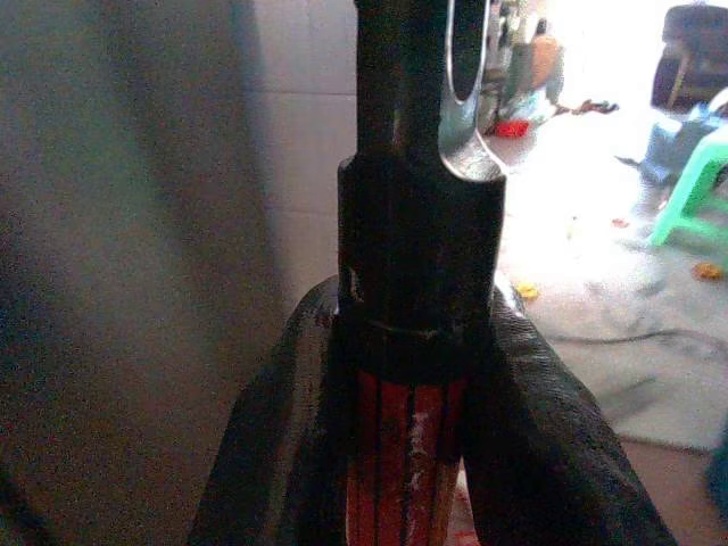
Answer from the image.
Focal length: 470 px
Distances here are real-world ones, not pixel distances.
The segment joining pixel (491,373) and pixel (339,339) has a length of 2 centimetres.
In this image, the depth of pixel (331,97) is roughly 81 centimetres.
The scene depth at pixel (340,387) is 6 centimetres.
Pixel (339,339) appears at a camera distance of 7 centimetres.
